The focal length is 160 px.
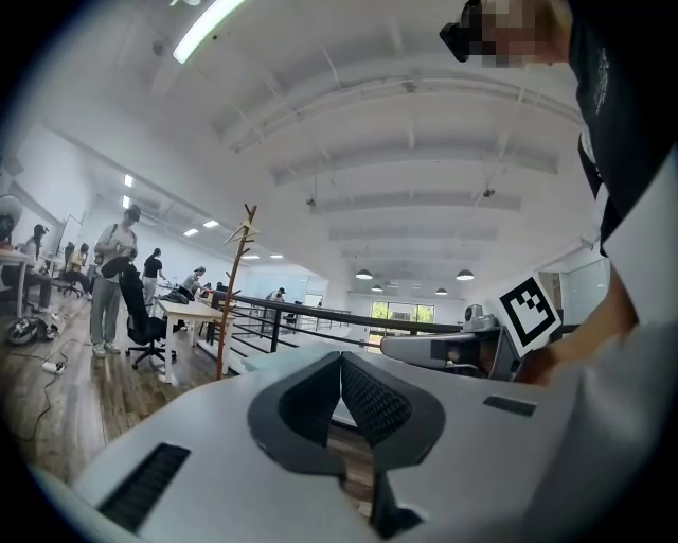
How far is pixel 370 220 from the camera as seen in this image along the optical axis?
4682 millimetres

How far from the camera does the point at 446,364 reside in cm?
12.5

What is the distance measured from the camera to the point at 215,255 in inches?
205.02

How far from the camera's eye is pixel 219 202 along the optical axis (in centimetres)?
233.6

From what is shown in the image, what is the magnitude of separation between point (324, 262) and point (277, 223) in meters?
2.591

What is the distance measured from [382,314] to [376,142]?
5.634 metres

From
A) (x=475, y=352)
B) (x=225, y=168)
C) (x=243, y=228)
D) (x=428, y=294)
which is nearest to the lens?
(x=475, y=352)

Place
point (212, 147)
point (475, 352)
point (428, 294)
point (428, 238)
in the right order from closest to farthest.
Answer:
point (475, 352) → point (212, 147) → point (428, 238) → point (428, 294)

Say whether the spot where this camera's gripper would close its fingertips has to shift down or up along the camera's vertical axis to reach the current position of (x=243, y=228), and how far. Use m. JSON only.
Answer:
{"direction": "up", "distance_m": 0.375}

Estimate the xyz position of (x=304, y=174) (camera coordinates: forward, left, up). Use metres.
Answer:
(3.035, 0.714, 2.025)

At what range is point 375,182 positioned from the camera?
3.286m

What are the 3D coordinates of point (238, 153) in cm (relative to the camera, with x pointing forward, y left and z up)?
(229.3, 184.8, 218.4)

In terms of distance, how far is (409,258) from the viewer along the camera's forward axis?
18.922 feet

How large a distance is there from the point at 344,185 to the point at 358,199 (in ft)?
2.212

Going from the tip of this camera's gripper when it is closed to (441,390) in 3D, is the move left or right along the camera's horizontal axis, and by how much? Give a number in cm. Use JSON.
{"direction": "right", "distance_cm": 3.5}

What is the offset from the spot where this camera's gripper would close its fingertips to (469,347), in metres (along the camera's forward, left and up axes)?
(0.011, -0.119, -0.021)

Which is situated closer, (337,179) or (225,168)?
(225,168)

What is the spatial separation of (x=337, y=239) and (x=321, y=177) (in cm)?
254.1

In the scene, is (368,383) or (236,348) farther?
(236,348)

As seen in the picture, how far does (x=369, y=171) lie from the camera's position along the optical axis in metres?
2.990

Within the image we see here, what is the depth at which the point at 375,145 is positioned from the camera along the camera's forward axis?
236.6 centimetres

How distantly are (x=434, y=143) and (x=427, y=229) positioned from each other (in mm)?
2952

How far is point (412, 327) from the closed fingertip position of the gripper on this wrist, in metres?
1.368

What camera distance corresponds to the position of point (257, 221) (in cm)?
321.2

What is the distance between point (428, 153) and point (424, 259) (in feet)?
13.625

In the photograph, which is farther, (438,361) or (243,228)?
(243,228)

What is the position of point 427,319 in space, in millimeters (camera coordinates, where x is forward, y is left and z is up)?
(5827, -3571, -1971)
